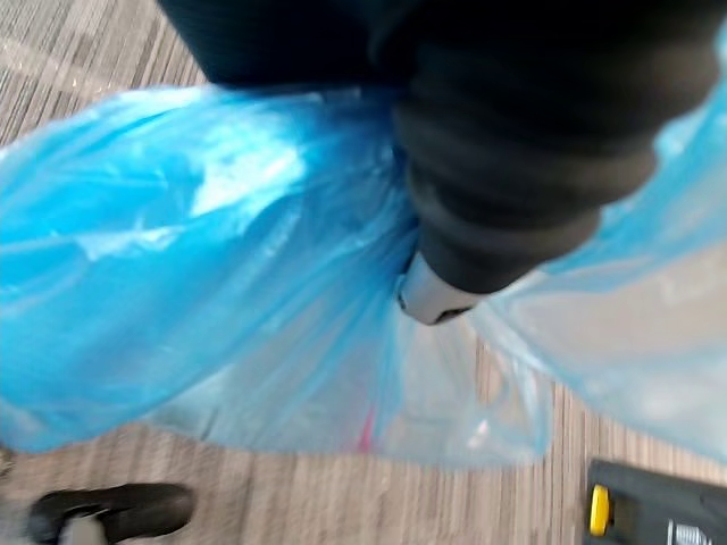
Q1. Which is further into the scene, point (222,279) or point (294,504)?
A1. Point (294,504)

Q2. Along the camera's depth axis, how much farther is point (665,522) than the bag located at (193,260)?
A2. 777mm

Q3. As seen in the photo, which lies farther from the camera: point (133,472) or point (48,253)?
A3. Point (133,472)

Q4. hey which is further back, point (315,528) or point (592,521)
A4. Point (592,521)

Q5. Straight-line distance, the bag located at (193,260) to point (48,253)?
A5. 42mm

